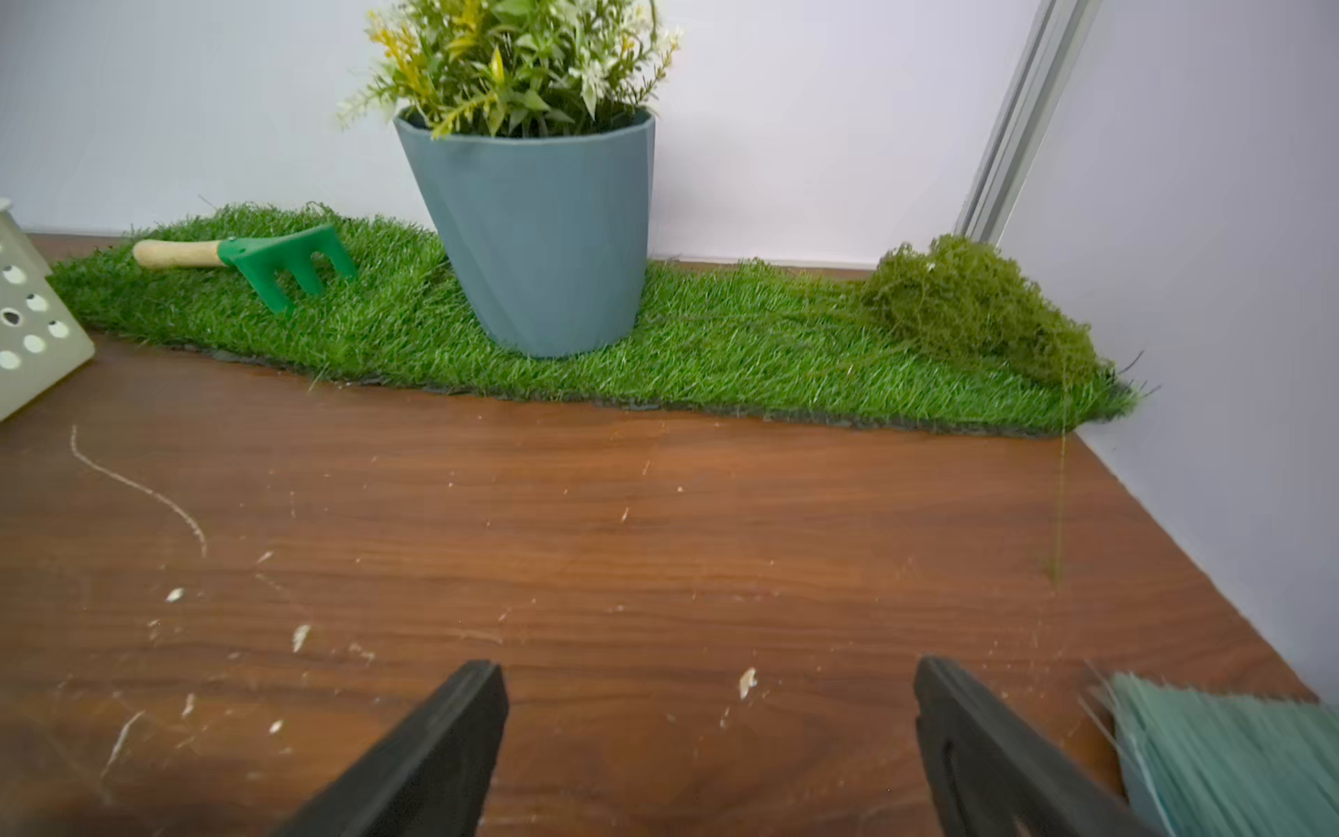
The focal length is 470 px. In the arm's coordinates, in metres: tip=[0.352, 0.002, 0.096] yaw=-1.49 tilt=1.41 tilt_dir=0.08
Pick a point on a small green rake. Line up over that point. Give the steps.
Small green rake: pixel (258, 257)
Spot straight below the gripper: (686, 833)
Error right in the image ≈ -0.286 m
Error up in the image ≈ 0.255 m
Image right, in the arm's axes = (cos(yaw), sin(yaw)) = (cos(-1.49), sin(-1.49)) = (0.081, -0.997)
Image up, in the arm's axes = (-sin(yaw), cos(yaw)) = (0.997, 0.081)
Move = error right * image right + error up * image up = -0.286 * (0.081, -0.997) + 0.255 * (0.997, 0.081) = (0.231, 0.306) m
Goal = tip + move = (0.352, 0.002) + (0.231, 0.306) = (0.583, 0.308) m
Distance to move = sqrt(0.231^2 + 0.306^2) = 0.383 m
Lined up before moving (within 0.02 m)? 0.383 >= 0.02, so no
